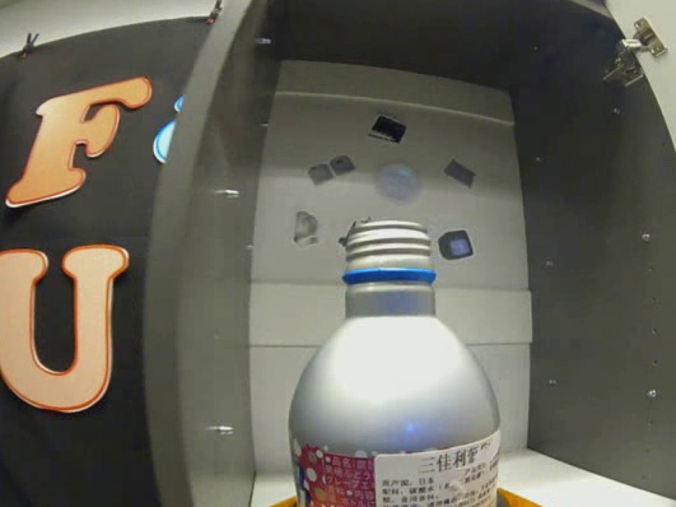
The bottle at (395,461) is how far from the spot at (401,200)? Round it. About 45 centimetres, straight-line.
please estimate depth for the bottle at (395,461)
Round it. Around 8 centimetres.
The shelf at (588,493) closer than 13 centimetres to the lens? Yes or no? no
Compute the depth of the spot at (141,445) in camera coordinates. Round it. I'd say 52 centimetres.
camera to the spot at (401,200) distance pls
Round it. Its depth is about 50 centimetres.
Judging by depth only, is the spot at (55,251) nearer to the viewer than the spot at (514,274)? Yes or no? no
